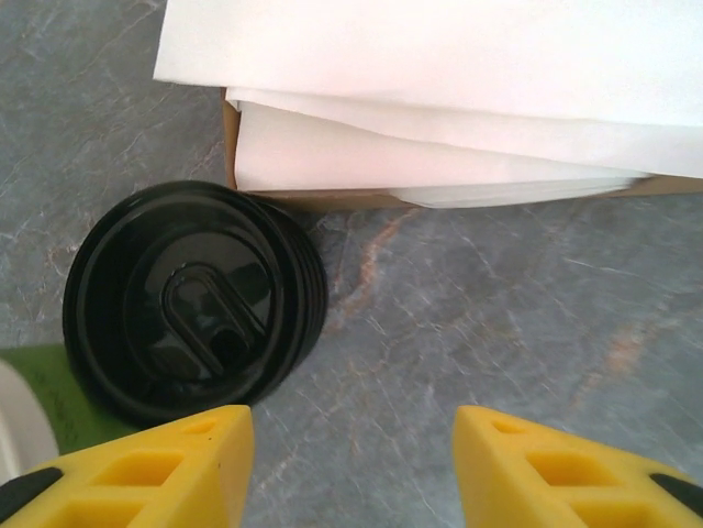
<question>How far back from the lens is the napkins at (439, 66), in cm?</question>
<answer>It's about 13.9cm away.</answer>
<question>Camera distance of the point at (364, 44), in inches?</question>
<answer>Approximately 5.7in.</answer>
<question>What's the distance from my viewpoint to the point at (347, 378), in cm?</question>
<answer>About 20.7cm.</answer>
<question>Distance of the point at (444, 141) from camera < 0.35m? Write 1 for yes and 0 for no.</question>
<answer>1</answer>
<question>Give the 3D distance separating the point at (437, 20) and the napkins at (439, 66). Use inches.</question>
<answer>I'd say 0.6in.</answer>
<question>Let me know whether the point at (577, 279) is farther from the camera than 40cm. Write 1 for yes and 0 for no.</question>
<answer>0</answer>
